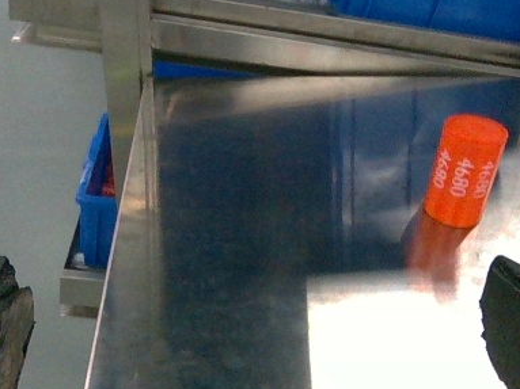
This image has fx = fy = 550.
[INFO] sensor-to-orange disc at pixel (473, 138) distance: 41 centimeters
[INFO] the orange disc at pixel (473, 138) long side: 9 centimeters
